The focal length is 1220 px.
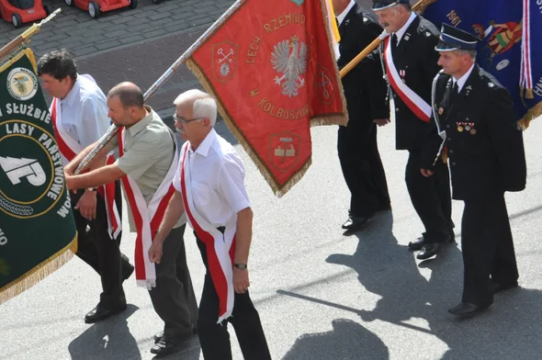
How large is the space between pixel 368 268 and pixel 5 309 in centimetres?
248

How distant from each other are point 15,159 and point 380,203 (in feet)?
10.5

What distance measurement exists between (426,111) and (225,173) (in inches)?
90.2

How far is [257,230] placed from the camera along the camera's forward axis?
29.7ft

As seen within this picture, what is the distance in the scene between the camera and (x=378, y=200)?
29.7ft

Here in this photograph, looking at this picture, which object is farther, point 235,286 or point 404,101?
point 404,101

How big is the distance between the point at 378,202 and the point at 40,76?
108 inches

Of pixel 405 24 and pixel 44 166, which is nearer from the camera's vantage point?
pixel 44 166

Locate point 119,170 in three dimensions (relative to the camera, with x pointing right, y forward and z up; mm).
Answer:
(-884, 7114, 56)

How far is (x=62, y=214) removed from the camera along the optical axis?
7.11 metres

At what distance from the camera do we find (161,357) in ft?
24.5

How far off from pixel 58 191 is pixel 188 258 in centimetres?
189

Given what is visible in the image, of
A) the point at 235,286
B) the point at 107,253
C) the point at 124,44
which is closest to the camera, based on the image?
the point at 235,286

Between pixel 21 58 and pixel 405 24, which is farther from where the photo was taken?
pixel 405 24

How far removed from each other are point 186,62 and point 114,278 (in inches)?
65.7

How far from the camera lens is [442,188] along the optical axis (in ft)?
28.1

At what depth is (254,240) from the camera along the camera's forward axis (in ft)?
29.1

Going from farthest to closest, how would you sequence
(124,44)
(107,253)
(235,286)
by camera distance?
(124,44) → (107,253) → (235,286)

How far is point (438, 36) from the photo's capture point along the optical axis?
8278 millimetres

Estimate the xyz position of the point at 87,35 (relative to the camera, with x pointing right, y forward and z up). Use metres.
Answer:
(-2.04, 13.51, 1.62)

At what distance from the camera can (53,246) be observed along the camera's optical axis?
23.4ft

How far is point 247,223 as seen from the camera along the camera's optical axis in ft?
21.3

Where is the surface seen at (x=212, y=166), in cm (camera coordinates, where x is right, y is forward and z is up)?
(-31, 647, 7)
